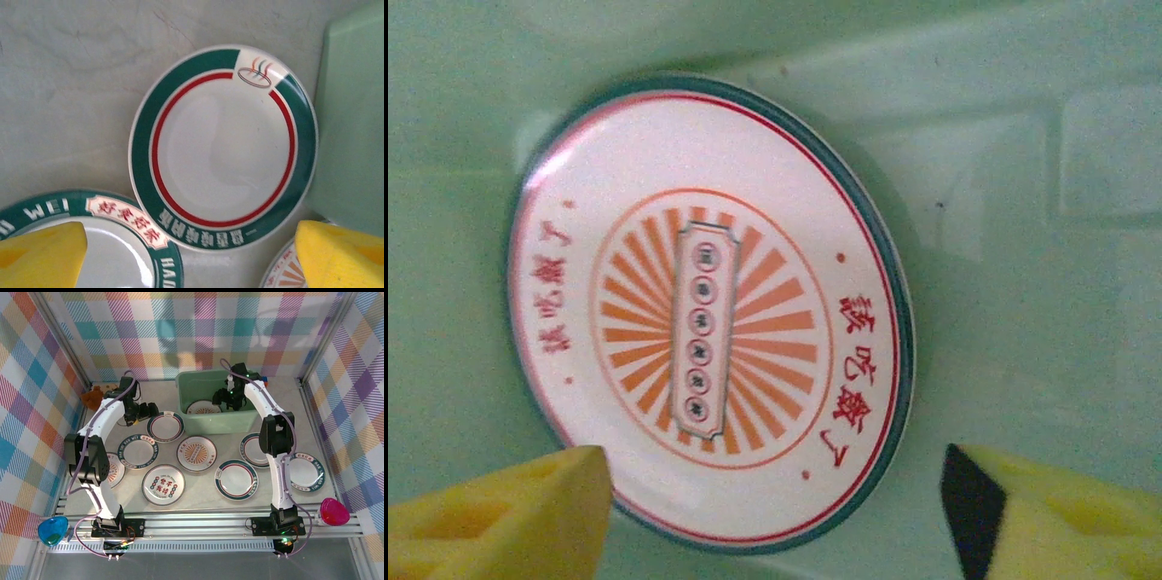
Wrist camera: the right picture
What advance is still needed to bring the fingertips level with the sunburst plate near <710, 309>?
Roughly 7.7 cm ahead of the tips.
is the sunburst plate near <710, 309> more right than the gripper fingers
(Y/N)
N.
